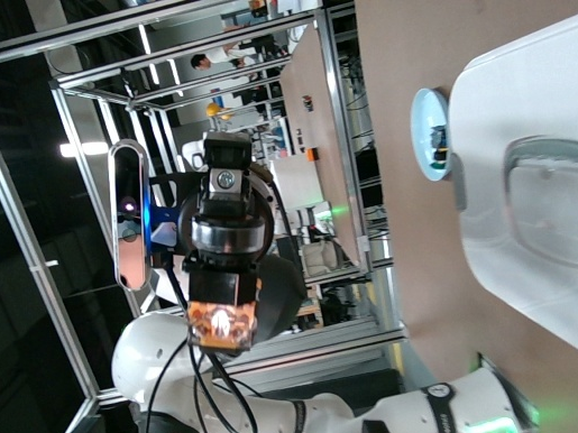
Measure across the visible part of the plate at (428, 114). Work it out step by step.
Physical span ≈ 18.4 cm
Opposite edges: (427, 88), (433, 181)
Apparent span = √((433 − 427)² + (181 − 88)²) = 93 px
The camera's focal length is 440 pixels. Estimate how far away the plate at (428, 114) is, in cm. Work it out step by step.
Distance from the camera = focal length × physical span / apparent span = 440 × 18.4 / 93 = 87.1 cm
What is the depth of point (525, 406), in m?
0.76
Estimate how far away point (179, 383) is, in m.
0.71
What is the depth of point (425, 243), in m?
1.10
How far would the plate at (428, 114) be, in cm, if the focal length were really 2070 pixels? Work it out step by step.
Distance from the camera = focal length × physical span / apparent span = 2070 × 18.4 / 93 = 409.5 cm
